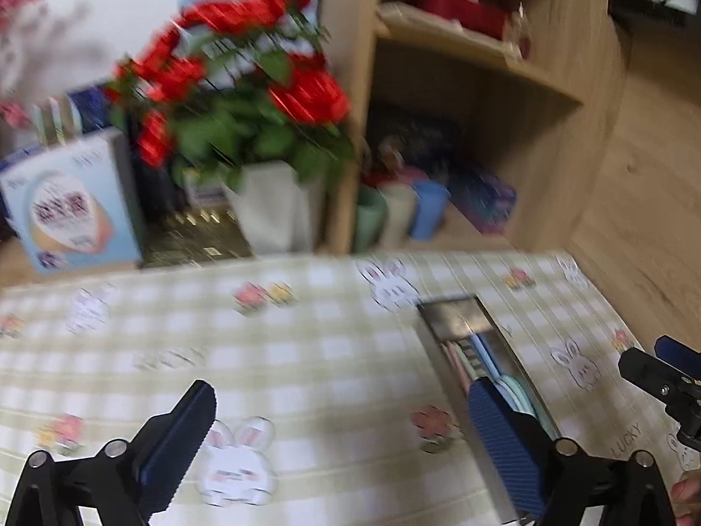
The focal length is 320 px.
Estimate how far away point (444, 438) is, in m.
0.295
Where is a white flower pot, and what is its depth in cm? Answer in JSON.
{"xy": [276, 212], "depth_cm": 43.2}
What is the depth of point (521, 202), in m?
0.598
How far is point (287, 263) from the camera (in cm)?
47.2
